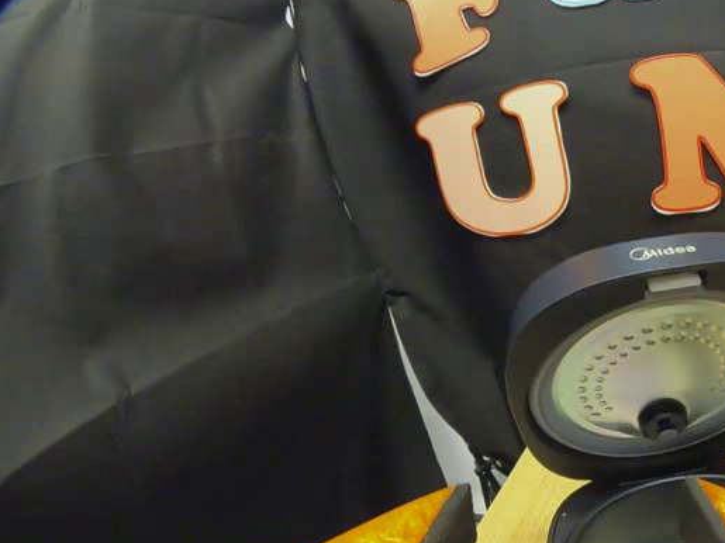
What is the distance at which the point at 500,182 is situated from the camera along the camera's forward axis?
0.82m

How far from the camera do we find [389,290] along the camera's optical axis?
109.8 centimetres

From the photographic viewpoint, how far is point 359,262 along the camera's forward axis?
1.06 m

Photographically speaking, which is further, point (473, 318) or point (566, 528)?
point (473, 318)

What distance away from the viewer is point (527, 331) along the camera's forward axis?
252 millimetres

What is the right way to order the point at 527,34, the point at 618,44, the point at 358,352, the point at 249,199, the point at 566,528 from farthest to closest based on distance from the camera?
the point at 358,352 → the point at 249,199 → the point at 527,34 → the point at 618,44 → the point at 566,528

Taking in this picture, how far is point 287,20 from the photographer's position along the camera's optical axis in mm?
1086

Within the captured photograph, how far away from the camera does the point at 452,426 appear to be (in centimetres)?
114.1

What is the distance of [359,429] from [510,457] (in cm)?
46.8

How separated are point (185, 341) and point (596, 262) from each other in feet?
2.11

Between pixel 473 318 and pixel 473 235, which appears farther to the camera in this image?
pixel 473 318

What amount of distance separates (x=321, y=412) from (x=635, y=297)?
2.534 ft

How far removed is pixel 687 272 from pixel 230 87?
96.6cm

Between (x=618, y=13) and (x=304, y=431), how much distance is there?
1.04m

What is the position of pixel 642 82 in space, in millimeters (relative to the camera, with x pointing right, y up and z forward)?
(414, 371, 572)

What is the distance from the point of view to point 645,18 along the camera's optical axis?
0.54 meters

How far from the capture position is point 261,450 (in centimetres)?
74.4

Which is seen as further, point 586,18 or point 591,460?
point 586,18

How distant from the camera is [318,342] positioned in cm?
91.2

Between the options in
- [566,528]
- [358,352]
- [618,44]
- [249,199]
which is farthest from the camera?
[358,352]

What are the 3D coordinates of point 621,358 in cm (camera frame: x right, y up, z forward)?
(17.1, -6.7, 26.0)

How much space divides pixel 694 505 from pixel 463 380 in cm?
103.2

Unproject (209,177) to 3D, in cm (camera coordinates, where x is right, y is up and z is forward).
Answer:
(-30.7, 19.4, 81.2)
